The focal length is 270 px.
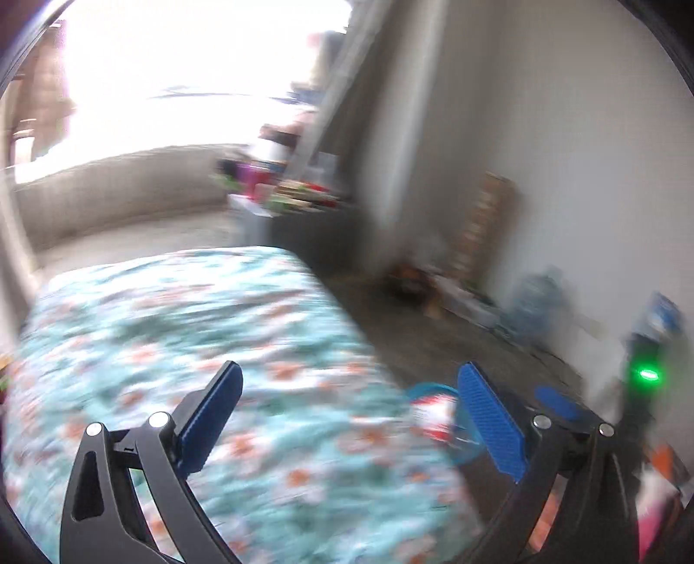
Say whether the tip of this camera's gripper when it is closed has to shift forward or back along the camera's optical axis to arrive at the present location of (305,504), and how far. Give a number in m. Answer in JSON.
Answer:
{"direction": "forward", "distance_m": 0.058}

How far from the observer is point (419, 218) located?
1.48m

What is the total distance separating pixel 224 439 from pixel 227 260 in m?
0.35

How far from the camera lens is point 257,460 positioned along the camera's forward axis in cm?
21.4

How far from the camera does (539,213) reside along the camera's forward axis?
1187mm

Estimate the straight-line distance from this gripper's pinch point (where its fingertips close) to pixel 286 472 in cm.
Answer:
17.3

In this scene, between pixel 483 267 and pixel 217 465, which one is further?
pixel 483 267

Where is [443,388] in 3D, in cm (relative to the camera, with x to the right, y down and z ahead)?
(27.8, 28.0, 70.3)

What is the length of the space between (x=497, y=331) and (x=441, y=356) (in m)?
0.45

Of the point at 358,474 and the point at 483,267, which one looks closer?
the point at 358,474

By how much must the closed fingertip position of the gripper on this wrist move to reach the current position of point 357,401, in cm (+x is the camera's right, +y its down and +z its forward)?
(1.3, 9.6, 16.7)

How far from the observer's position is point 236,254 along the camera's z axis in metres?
0.50

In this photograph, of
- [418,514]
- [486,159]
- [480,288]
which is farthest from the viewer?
[480,288]

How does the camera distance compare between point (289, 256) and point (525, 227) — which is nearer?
point (289, 256)

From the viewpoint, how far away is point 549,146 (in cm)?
100.8

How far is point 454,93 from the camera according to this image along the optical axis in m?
1.07

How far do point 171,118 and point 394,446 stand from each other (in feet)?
7.79

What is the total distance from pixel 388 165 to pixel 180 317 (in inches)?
50.64

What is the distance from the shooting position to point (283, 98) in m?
1.82

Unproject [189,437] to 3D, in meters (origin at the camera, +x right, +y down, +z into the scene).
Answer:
(-0.049, 0.045, 0.064)

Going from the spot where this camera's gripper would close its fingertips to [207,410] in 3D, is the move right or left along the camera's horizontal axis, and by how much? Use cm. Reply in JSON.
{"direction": "left", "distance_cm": 4.9}

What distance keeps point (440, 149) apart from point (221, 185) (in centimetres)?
177.1

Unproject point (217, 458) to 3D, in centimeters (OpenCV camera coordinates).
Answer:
(-12.8, 16.5, 20.4)

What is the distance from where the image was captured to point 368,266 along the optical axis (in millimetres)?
1556

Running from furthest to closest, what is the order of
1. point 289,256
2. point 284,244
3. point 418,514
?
point 284,244
point 289,256
point 418,514

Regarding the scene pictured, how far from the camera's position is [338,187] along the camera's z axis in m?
1.40

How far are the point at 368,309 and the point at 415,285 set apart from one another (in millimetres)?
291
